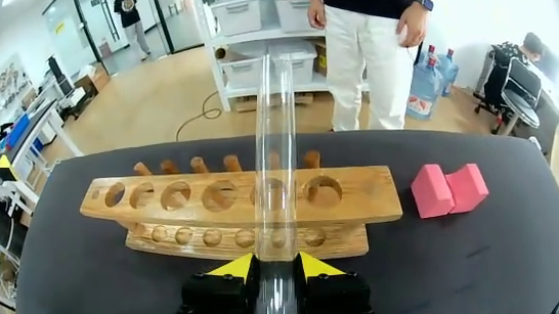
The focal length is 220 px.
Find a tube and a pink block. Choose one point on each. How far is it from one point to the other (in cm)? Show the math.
Tube: pixel (276, 245), depth: about 10.1 cm
Pink block: pixel (433, 196), depth: about 16.8 cm
Difference across the image: about 14.5 cm
Depth difference = 16.8 - 10.1 = 6.7 cm
Total distance = sqrt(difference across the image^2 + depth difference^2) = sqrt(14.5^2 + 6.7^2) = 16.0 cm
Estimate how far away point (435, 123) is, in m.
1.33
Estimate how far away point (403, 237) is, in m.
0.18
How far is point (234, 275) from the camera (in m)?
0.08
